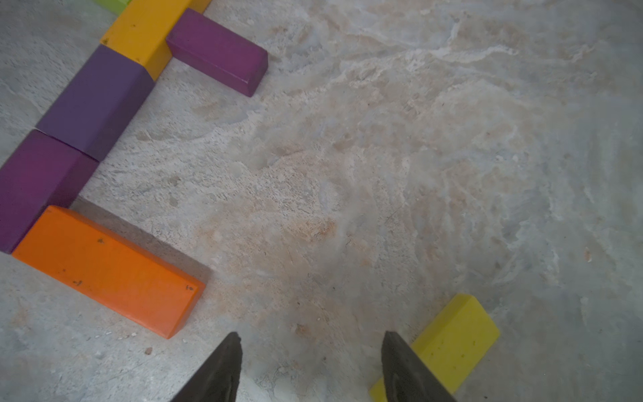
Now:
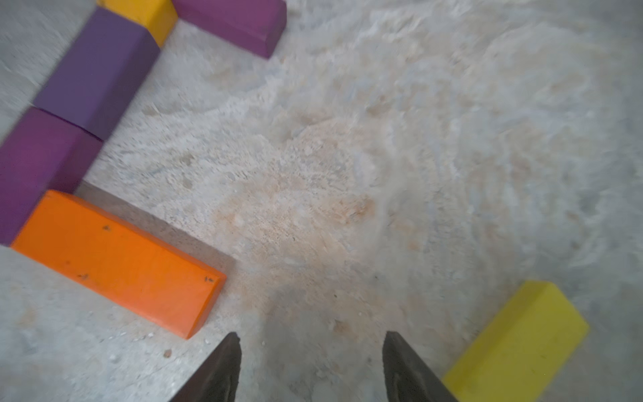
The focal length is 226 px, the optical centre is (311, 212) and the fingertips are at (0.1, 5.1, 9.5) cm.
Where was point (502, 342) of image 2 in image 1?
[431, 344]
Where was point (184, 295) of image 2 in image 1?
[167, 300]
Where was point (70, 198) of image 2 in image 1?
[68, 213]
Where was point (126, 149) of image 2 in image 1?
[119, 169]
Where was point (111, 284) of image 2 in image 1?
[102, 290]
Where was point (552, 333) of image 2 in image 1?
[471, 337]
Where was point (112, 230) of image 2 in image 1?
[105, 243]
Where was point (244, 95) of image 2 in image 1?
[227, 127]
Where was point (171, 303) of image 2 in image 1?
[155, 307]
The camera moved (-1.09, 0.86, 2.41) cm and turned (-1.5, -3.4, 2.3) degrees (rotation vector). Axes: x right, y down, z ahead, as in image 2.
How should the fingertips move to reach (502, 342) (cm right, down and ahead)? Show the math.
In image 1: (431, 344)
Lens distortion: small
Without the rotation = (431, 344) rotated by (1.5, 3.4, -2.3) degrees = (452, 335)
Shift in x = 452 - 502 = -50 px
Pixels from centre = 452 - 311 = 141 px
Depth = (focal length * move right - pixels from centre * move ahead) / shift = (226 * (-1.09) - 141 * 2.41) / (-50) = (-246.34 - 339.81) / (-50) = -586.15 / (-50) = 11.7 cm
Right of the camera ≈ 10.0 cm
Down from the camera ≈ 6.3 cm
Offset = (right, down, depth) - fingertips = (10.0, 6.3, 11.7) - (0.1, 5.1, 9.5) = (9.9, 1.2, 2.2) cm
Between the fingers? no
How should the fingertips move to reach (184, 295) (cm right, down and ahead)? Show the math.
In image 1: (167, 300)
Lens distortion: small
Without the rotation = (167, 300) rotated by (1.5, 3.4, -2.3) degrees = (190, 296)
Shift in x = 190 - 184 = 6 px, too small to triangulate
Estimated depth ≈ 10.6 cm
Right of the camera ≈ -6.0 cm
Down from the camera ≈ 3.6 cm
Offset = (right, down, depth) - fingertips = (-6.0, 3.6, 10.6) - (0.1, 5.1, 9.5) = (-6.1, -1.5, 1.1) cm
Between the fingers? no
